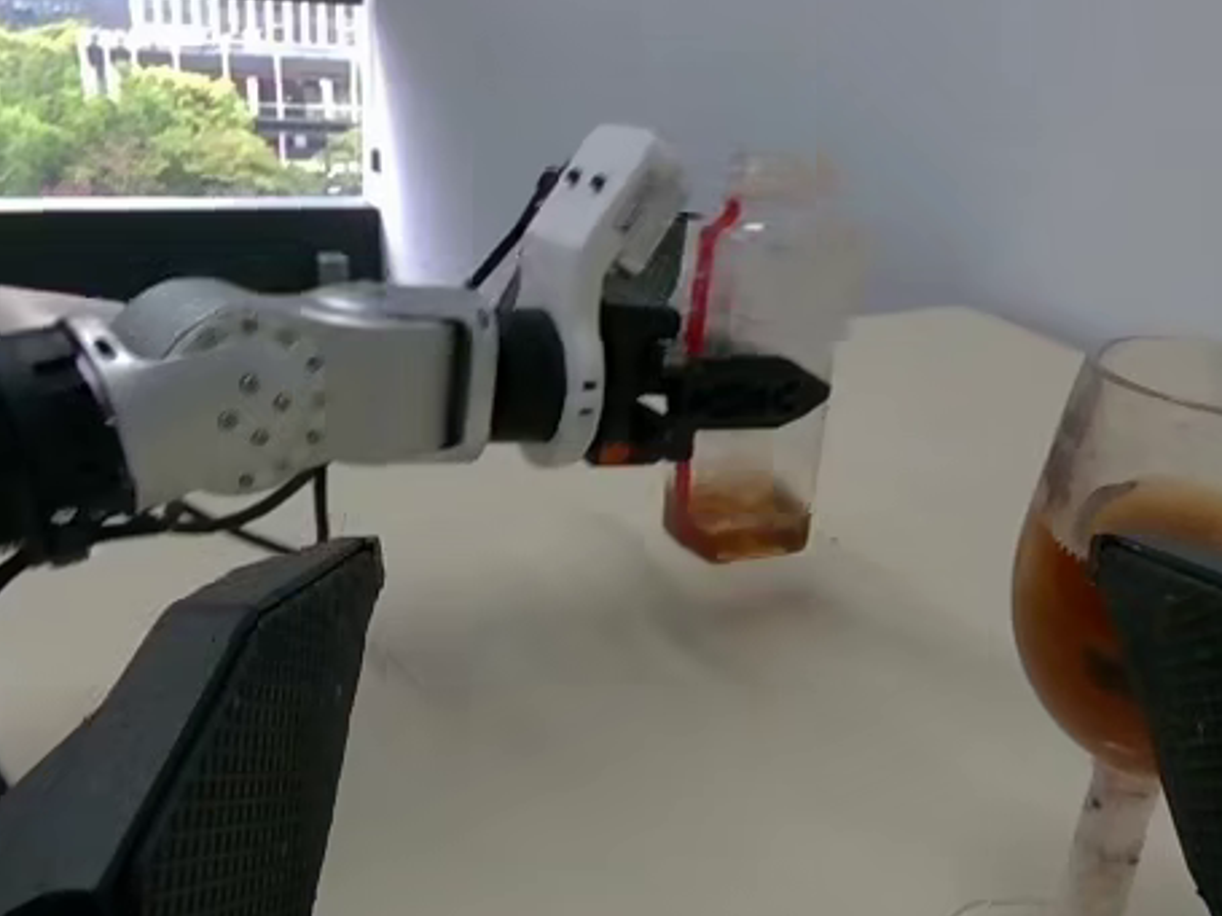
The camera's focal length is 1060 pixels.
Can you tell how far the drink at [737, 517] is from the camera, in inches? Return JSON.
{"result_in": 16}
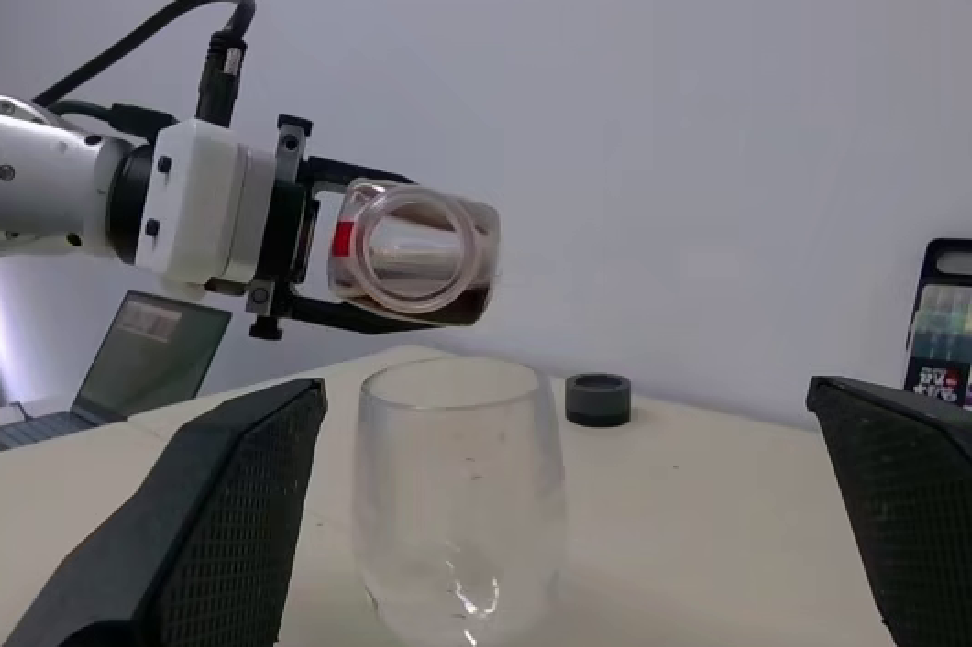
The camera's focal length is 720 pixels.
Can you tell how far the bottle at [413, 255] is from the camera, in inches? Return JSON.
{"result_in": 9}
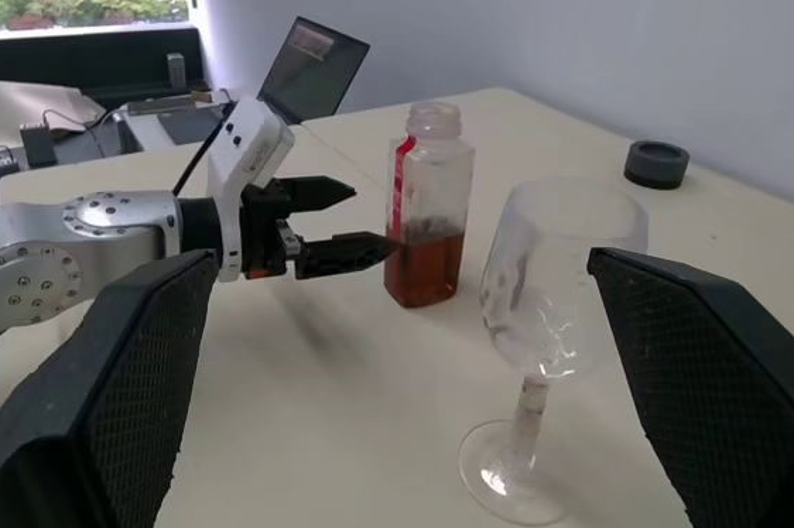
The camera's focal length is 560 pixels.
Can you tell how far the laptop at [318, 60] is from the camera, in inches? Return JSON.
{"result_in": 39}
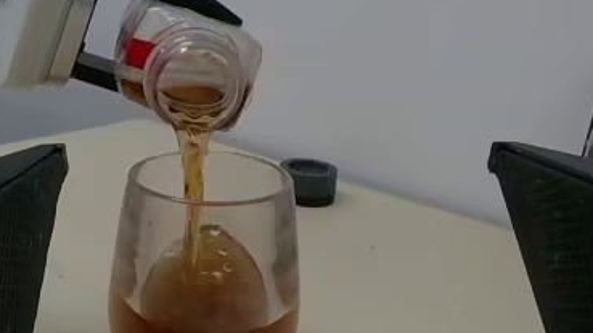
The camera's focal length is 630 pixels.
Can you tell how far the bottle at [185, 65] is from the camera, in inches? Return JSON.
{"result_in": 9}
